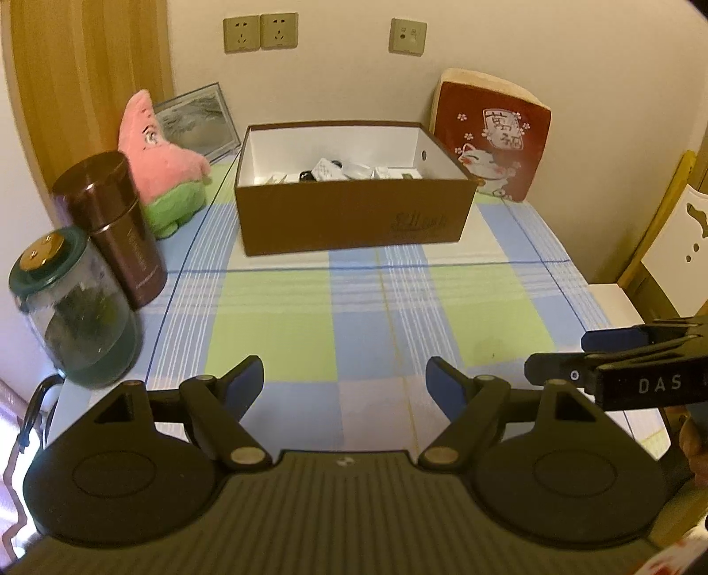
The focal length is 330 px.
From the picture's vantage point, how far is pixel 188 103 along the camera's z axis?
0.570m

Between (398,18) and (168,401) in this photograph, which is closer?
(168,401)

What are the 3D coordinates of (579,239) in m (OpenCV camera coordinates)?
(0.979, -0.174, 1.117)

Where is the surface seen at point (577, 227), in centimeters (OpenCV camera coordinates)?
(92.6, -21.4, 106.7)

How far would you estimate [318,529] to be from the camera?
4.2 cm

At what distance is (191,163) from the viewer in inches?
18.59

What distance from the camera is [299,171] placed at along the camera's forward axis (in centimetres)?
63.1

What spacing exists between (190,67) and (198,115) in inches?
5.81

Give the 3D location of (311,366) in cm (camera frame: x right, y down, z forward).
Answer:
(-3.7, 9.3, 34.9)

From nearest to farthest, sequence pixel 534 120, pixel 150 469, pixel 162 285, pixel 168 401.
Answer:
pixel 150 469, pixel 168 401, pixel 162 285, pixel 534 120

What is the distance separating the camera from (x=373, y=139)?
23.92 inches

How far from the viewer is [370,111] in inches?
29.01

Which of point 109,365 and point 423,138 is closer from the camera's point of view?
point 109,365

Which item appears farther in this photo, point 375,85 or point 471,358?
point 375,85

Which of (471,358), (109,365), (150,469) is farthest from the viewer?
(471,358)

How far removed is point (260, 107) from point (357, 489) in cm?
81.6

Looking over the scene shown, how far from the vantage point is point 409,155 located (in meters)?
0.644

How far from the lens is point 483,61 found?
2.105 ft

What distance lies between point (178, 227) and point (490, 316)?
0.507 meters

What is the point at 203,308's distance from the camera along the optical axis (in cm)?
39.6

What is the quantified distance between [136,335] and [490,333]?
0.436 metres

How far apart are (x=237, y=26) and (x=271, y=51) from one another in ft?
0.344

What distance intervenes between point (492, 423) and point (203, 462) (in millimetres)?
69
